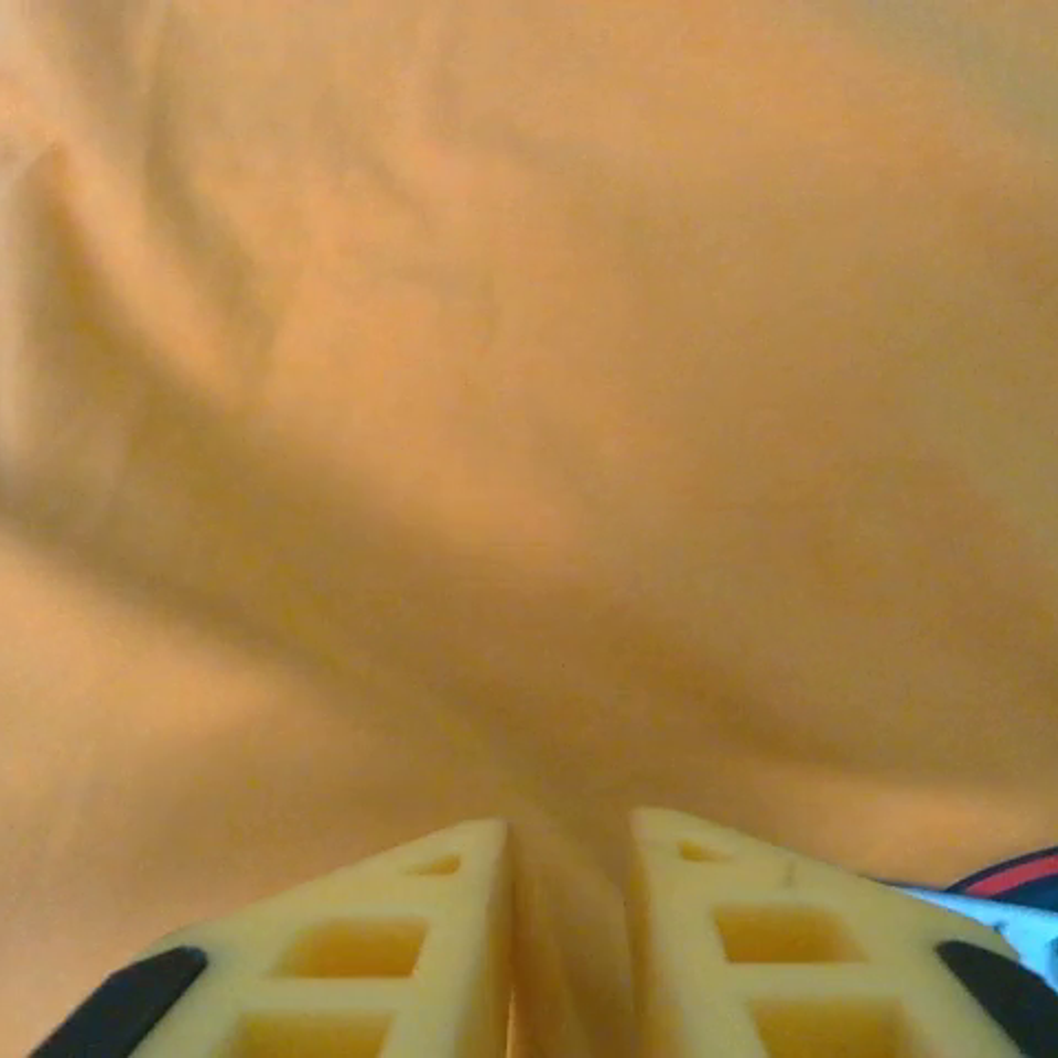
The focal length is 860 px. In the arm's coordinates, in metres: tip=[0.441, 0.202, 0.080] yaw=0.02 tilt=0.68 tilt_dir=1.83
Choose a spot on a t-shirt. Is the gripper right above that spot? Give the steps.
T-shirt: at (411, 417)
Where the gripper would land: (634, 802)
Error right in the image: about -0.039 m
Error up in the image: about 0.071 m
Image right, in the arm's axes = (cos(yaw), sin(yaw)) = (cos(0.02), sin(0.02)) = (1.000, 0.020)
Image up, in the arm's axes = (-sin(yaw), cos(yaw)) = (-0.020, 1.000)
Move = error right * image right + error up * image up = -0.039 * (1.000, 0.020) + 0.071 * (-0.020, 1.000) = (-0.040, 0.070) m
Goal = tip + move = (0.441, 0.202) + (-0.040, 0.070) = (0.401, 0.272) m
Length of the move = sqrt((-0.040)^2 + 0.070^2) = 0.081 m
Lined up (within 0.02 m)? 0.081 >= 0.02, so no
